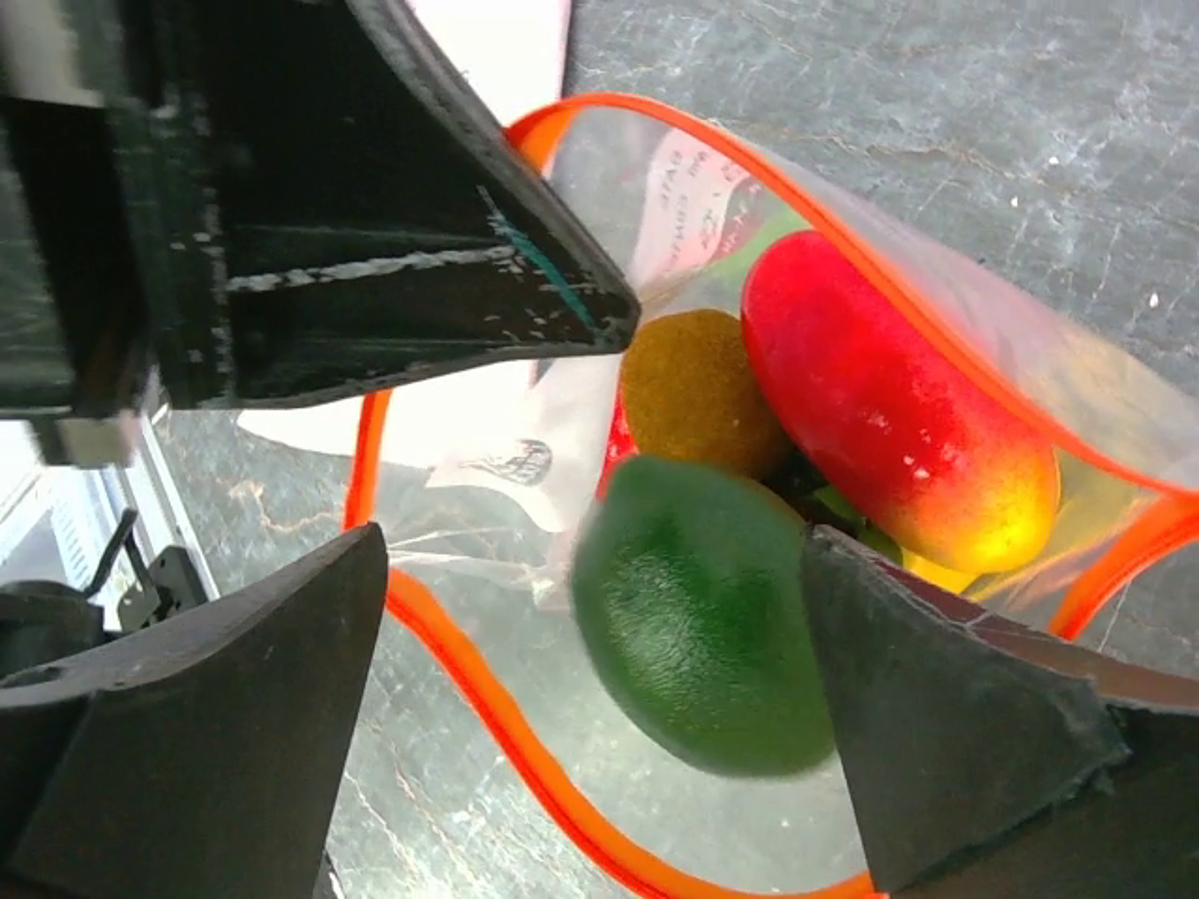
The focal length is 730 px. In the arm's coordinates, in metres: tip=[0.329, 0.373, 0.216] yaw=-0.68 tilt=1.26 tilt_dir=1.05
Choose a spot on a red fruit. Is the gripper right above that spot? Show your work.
Red fruit: at (902, 431)
Where the gripper would land: (647, 559)
Error right in the picture ≈ 0.060 m
Error up in the picture ≈ 0.033 m
Picture right, in the arm's axes = (cos(yaw), sin(yaw)) = (cos(-0.68), sin(-0.68)) = (0.778, -0.629)
Picture up, in the arm's axes = (-sin(yaw), cos(yaw)) = (0.629, 0.778)
Move = error right × picture right + error up × picture up = 0.060 × (0.778, -0.629) + 0.033 × (0.629, 0.778) = (0.067, -0.012) m
Goal = tip + move = (0.329, 0.373) + (0.067, -0.012) = (0.396, 0.361) m
Distance to move = √(0.067² + (-0.012)²) = 0.068 m
Lined up (within 0.02 m)? 0.068 ≥ 0.02, so no
